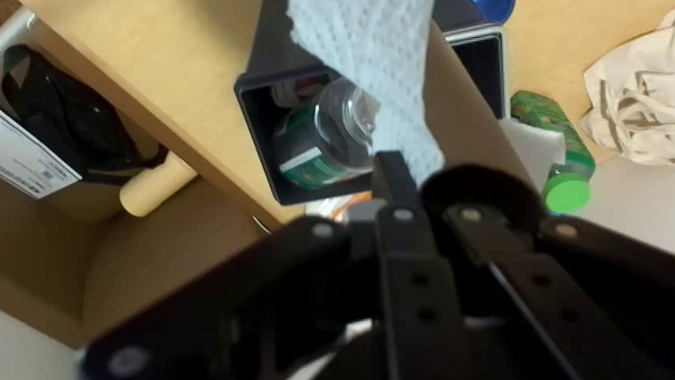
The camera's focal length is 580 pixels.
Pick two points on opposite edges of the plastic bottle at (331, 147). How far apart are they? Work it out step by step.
Physical span ≈ 7.5 cm
Endpoints: (315, 95), (342, 179)
Span in the image = √((342 − 315)² + (179 − 95)²) = 88 px
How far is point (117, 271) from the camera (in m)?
1.404
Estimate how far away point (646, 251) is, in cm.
11.4
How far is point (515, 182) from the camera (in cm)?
14.1
